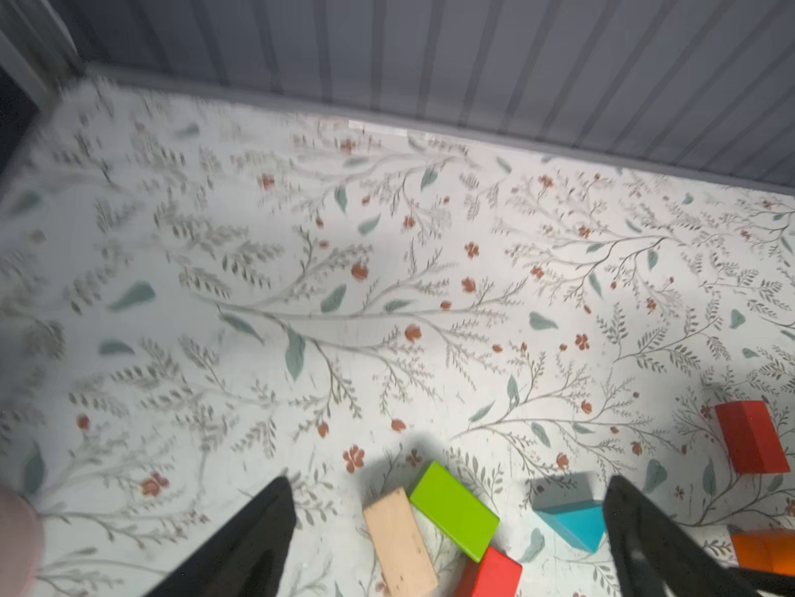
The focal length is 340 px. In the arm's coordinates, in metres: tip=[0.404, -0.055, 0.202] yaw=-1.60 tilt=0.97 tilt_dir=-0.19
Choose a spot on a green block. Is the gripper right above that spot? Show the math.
Green block: pixel (452, 508)
Going straight down, the gripper lands at: (396, 493)
Gap right in the picture ~ 0.039 m
Gap up in the picture ~ -0.008 m
Picture right, in the arm's axes = (cos(yaw), sin(yaw)) = (cos(-1.60), sin(-1.60)) = (-0.029, -1.000)
Picture up, in the arm's axes = (-sin(yaw), cos(yaw)) = (1.000, -0.029)
Move = gap right * picture right + gap up * picture up = 0.039 * (-0.029, -1.000) + (-0.008) * (1.000, -0.029) = (-0.009, -0.039) m
Target = tip + move = (0.404, -0.055) + (-0.009, -0.039) = (0.395, -0.094) m
Length of the move = sqrt((-0.009)**2 + (-0.039)**2) = 0.040 m
Lined up (within 0.02 m)? 0.040 >= 0.02, so no
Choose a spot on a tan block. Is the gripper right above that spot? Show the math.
Tan block: pixel (392, 522)
Going straight down, the gripper lands at: (396, 493)
Gap right in the picture ~ -0.002 m
Gap up in the picture ~ -0.016 m
Picture right, in the arm's axes = (cos(yaw), sin(yaw)) = (cos(-1.60), sin(-1.60)) = (-0.029, -1.000)
Picture up, in the arm's axes = (-sin(yaw), cos(yaw)) = (1.000, -0.029)
Move = gap right * picture right + gap up * picture up = -0.002 * (-0.029, -1.000) + (-0.016) * (1.000, -0.029) = (-0.016, 0.002) m
Target = tip + move = (0.404, -0.055) + (-0.016, 0.002) = (0.388, -0.053) m
Length of the move = sqrt((-0.016)**2 + 0.002**2) = 0.016 m
Lined up (within 0.02 m)? 0.016 < 0.02, so yes
